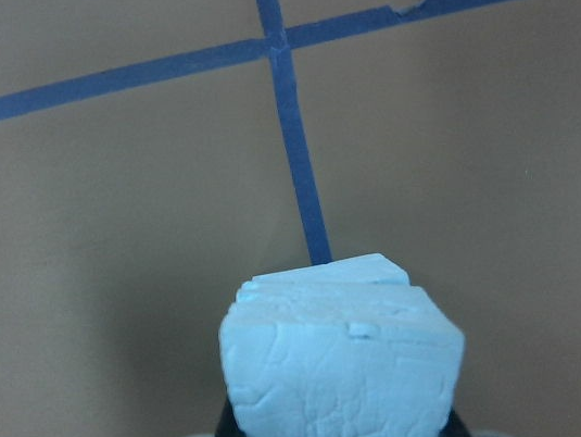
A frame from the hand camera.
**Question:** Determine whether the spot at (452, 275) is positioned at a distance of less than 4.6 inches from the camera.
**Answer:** no

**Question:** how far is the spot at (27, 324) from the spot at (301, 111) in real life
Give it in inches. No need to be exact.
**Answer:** ~6 inches

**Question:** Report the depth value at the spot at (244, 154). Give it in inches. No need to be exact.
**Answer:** ~9 inches

